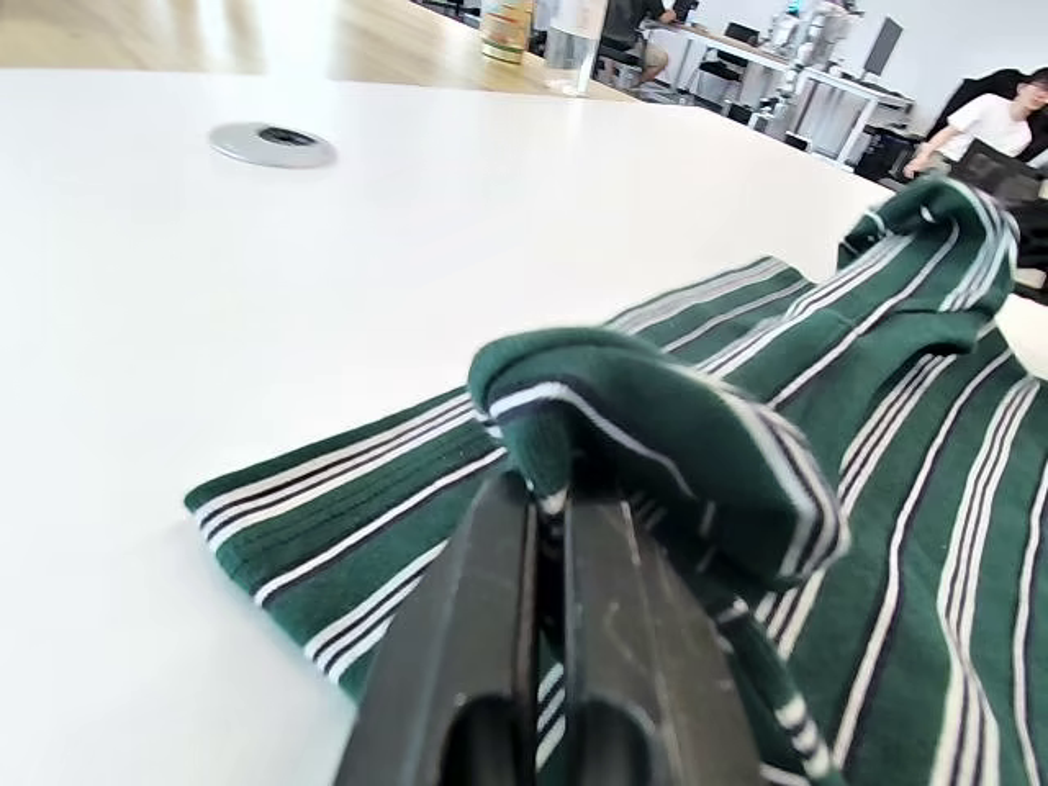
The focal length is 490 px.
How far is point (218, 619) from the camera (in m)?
0.10
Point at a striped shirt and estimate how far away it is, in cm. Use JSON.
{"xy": [889, 416], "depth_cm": 20.3}
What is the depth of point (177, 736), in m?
0.09
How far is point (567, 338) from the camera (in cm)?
7.9
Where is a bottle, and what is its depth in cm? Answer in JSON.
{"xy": [573, 40], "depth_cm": 56.7}
